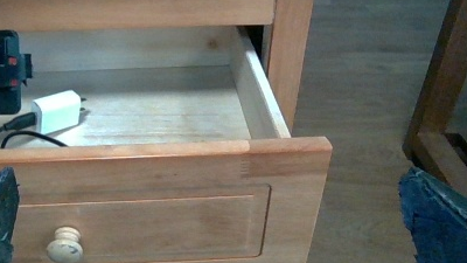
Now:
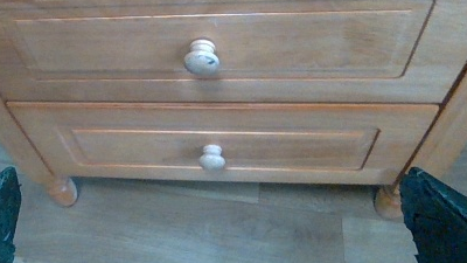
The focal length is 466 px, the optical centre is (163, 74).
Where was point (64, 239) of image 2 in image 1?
out of view
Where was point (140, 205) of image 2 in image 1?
out of view
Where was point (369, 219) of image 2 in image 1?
out of view
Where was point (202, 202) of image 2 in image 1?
out of view
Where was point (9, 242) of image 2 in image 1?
on the gripper
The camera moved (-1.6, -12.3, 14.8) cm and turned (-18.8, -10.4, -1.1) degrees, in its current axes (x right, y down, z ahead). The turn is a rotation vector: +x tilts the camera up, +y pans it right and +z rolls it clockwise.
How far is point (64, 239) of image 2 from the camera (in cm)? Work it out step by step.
Match in image 1: out of view, so can't triangulate
Estimated depth ≈ 60.2 cm
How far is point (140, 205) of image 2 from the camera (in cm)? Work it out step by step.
Match in image 1: out of view, so can't triangulate
Estimated depth ≈ 61.8 cm
